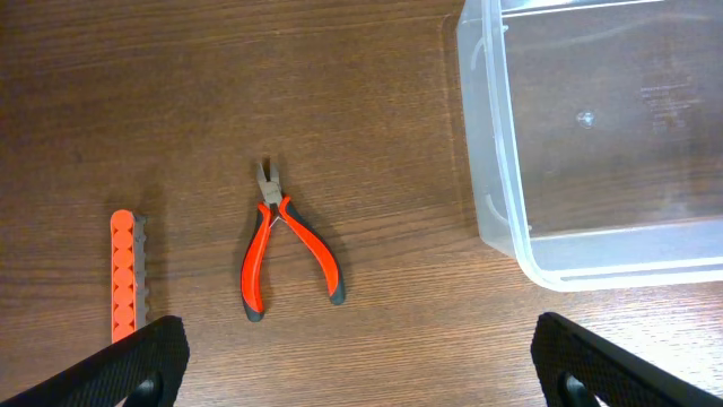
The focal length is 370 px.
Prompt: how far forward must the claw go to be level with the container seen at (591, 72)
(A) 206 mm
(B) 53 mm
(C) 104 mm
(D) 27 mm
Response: A

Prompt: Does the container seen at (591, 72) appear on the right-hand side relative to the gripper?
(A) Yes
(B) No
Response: A

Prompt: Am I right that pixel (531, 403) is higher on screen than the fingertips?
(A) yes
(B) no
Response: B

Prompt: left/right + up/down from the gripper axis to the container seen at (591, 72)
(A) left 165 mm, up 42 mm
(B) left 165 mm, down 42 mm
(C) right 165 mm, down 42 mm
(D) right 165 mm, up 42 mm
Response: D

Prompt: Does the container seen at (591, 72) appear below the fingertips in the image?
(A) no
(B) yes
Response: A

